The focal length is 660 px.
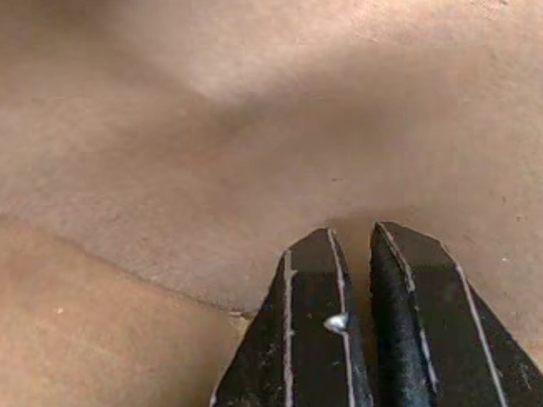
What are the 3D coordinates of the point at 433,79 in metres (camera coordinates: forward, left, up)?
(0.120, -0.030, 0.023)

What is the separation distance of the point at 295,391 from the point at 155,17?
0.085 meters

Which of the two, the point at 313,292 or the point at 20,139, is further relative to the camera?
the point at 20,139

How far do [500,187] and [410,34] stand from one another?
3.5 centimetres

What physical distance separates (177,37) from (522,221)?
7.0 centimetres

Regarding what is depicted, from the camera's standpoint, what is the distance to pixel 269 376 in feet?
0.223

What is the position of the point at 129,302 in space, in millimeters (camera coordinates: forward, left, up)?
(95, 20, -14)

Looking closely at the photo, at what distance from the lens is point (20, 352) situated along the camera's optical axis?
0.288ft

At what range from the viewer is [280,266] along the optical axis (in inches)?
3.15

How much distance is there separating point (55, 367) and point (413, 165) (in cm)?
6.4

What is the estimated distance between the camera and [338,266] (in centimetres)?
8.0

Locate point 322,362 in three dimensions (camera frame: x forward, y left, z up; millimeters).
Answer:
(68, -5, -16)

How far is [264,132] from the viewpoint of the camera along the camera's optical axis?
11.4cm

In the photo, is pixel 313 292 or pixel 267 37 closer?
pixel 313 292

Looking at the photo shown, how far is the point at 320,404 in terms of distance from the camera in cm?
6.4

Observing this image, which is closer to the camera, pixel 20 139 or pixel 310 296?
pixel 310 296

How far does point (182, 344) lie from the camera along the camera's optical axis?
0.305 ft

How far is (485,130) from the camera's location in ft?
0.377

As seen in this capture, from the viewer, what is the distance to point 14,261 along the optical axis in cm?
9.5

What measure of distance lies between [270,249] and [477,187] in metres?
0.037

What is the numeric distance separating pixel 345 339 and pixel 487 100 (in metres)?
0.066
